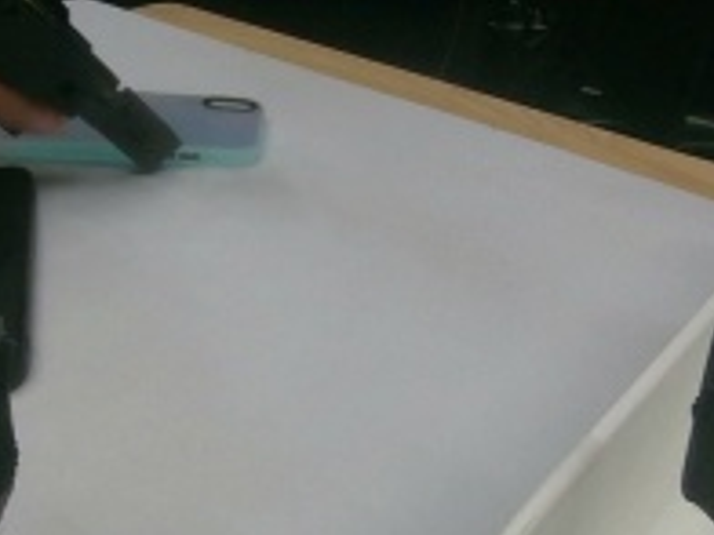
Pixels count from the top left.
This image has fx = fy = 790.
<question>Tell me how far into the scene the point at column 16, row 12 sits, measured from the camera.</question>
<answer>Around 31.1 cm.</answer>
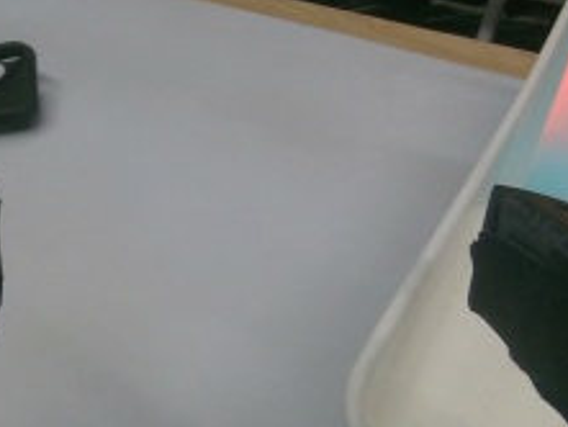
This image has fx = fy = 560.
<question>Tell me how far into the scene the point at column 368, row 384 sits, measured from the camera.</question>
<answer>Around 11.4 cm.</answer>
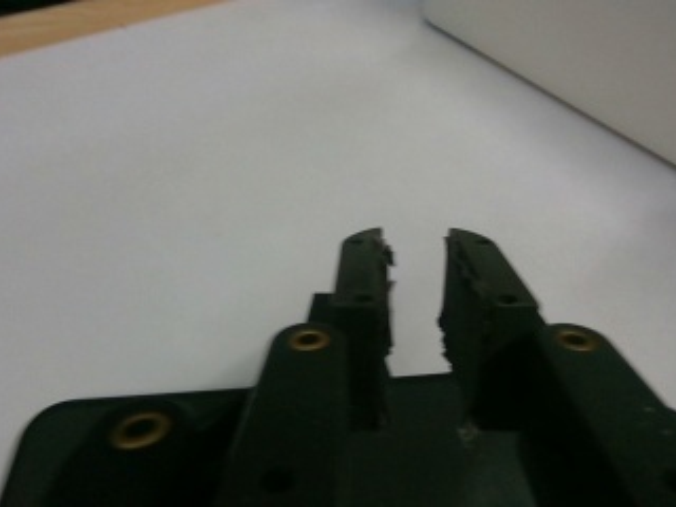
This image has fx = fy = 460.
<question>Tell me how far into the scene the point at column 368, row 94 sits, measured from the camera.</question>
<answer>Around 28.5 cm.</answer>
